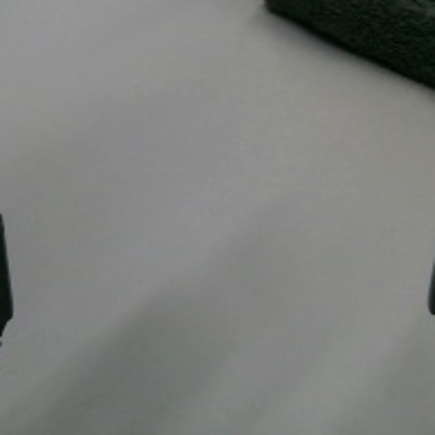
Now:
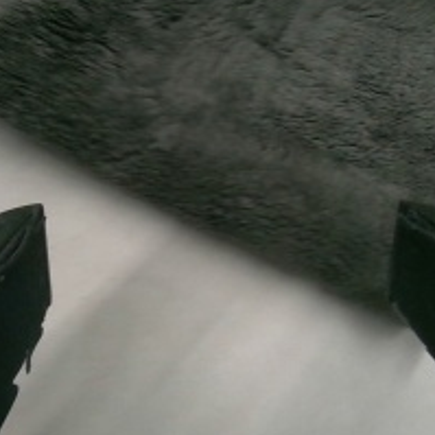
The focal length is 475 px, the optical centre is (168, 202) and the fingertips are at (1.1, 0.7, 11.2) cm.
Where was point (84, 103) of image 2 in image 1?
[414, 28]
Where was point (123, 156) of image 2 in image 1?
out of view
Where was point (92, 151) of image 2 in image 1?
[420, 59]
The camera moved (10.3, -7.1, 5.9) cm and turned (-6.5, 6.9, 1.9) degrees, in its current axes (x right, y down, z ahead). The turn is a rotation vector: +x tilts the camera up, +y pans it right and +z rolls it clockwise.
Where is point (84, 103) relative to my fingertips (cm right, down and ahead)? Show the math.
Same point in image 1: (414, 28)
Lens distortion: small
Without the rotation = (414, 28) rotated by (6.5, -6.9, -1.9) degrees = (349, -32)
Shift in x = 349 − 84 = 265 px
Pixels from centre = 349 − 168 = 181 px
Depth = (focal length × move right − pixels from centre × move ahead) ÷ shift = (475 × 10.3 − 181 × 5.9) ÷ 265 = (4892.5 − 1067.9) ÷ 265 = 3824.6 ÷ 265 = 14.4 cm
Right of the camera = (x − centre x) × depth ÷ focal length = (84 − 168) × 14.4 ÷ 475 = -2.5 cm
Down from the camera = (y − centre y) × depth ÷ focal length = (103 − 202) × 14.4 ÷ 475 = -3.0 cm
Offset = (right, down, depth) − fingertips = (-2.5, -3.0, 14.4) − (1.1, 0.7, 11.2) = (-3.6, -3.7, 3.2) cm
Is that point where the fingertips would close? no
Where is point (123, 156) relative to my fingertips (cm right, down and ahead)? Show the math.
Same point in image 1: out of view, so can't triangulate
Estimated depth ≈ 14.7 cm
Right of the camera = (x − centre x) × depth ÷ focal length = (123 − 168) × 14.7 ÷ 475 = -1.4 cm
Down from the camera = (y − centre y) × depth ÷ focal length = (156 − 202) × 14.7 ÷ 475 = -1.4 cm
Offset = (right, down, depth) − fingertips = (-1.4, -1.4, 14.7) − (1.1, 0.7, 11.2) = (-2.5, -2.1, 3.5) cm
Is that point where the fingertips would close? no
